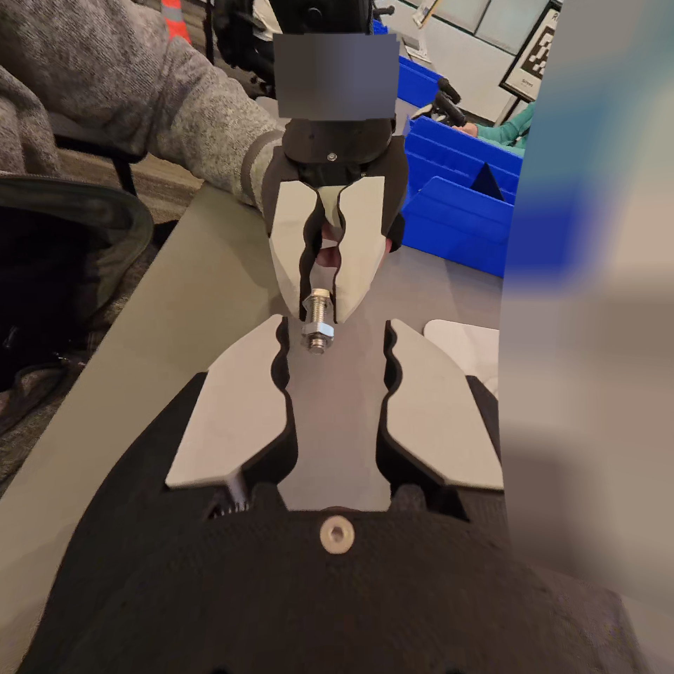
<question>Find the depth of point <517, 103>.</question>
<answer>Approximately 153.4 cm.</answer>
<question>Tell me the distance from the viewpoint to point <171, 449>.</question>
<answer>Approximately 6.8 cm.</answer>
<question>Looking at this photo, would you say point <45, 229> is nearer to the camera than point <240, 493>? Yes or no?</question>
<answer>No.</answer>
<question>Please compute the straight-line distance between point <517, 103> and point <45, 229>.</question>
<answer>Approximately 213.7 cm.</answer>
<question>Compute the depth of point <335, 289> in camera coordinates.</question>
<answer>Approximately 15.8 cm.</answer>
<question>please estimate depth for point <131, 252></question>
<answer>Approximately 29.4 cm.</answer>
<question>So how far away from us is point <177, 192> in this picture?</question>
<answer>Approximately 151.5 cm.</answer>
